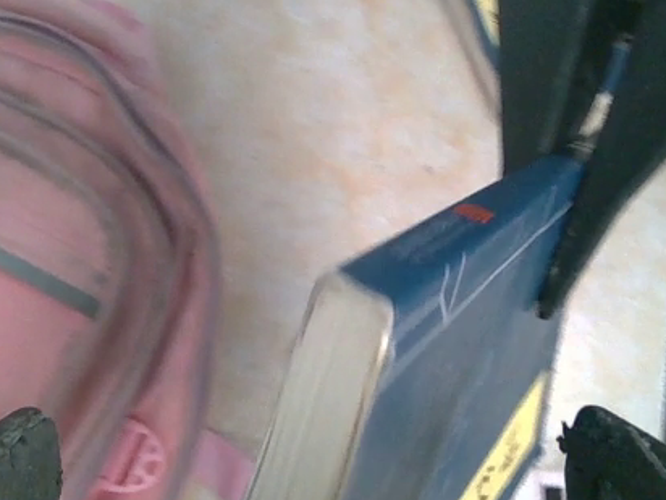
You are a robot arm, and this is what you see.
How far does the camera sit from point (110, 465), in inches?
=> I'd estimate 11.7in.
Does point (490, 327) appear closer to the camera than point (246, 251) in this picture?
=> yes
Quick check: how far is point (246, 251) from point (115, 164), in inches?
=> My estimate is 3.7in.
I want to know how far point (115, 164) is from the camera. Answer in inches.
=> Roughly 12.5in.
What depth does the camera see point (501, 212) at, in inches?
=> 3.7in, roughly.
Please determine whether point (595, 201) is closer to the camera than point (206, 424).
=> yes
